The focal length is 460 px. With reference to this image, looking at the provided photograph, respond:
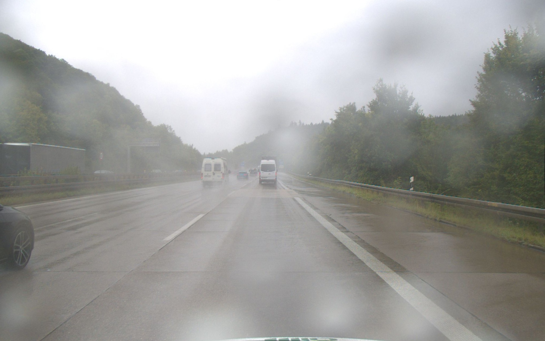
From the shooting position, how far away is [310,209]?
738 inches

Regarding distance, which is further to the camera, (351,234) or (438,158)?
(438,158)

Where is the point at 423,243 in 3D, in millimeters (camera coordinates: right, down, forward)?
(3108, 1534, 9744)

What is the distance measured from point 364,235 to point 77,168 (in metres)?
21.9

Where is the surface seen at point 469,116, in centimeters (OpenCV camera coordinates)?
(908, -227, 2159)

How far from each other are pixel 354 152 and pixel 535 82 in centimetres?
3465

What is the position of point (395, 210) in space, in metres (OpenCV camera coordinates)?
(5.13, 1.75, 19.76)

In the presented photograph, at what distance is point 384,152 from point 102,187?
939 inches

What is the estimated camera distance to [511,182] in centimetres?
1739

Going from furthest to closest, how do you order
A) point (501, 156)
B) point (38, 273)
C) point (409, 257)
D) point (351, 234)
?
1. point (501, 156)
2. point (351, 234)
3. point (409, 257)
4. point (38, 273)

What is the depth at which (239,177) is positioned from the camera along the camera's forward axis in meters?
72.9

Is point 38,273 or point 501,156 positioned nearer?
point 38,273

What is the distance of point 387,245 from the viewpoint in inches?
368

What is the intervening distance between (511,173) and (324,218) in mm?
8029

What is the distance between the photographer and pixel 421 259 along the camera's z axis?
773 cm

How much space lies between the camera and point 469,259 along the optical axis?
26.0 feet

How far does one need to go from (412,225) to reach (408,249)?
10.9 m

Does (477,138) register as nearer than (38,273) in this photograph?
No

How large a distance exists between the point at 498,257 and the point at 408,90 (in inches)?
1445

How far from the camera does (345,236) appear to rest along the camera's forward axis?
1077cm

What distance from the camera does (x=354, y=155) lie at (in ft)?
164

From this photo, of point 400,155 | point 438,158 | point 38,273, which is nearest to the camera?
point 38,273

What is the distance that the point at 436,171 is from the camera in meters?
48.0
